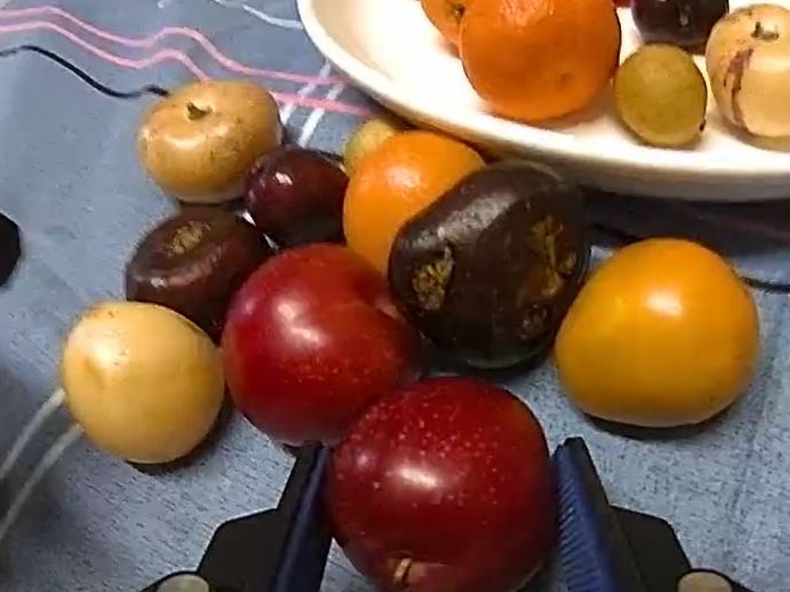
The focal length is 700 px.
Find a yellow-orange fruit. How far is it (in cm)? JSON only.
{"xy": [655, 332], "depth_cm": 12.4}
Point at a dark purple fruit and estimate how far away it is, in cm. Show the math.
Position in the image: (489, 268)
Edges: (440, 355), (537, 166)
Size in pixels = √((537 - 440)² + (355 - 166)²) = 212 px
True size ≈ 4.3 cm
Depth = focal length · true size / size in pixels = 700 · 4.3 / 212 = 14.2 cm
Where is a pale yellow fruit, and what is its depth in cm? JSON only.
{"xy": [140, 381], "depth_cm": 13.7}
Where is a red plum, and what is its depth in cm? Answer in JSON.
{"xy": [440, 495], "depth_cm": 10.0}
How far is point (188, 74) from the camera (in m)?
0.250
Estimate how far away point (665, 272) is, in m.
0.127
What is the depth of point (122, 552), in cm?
13.9
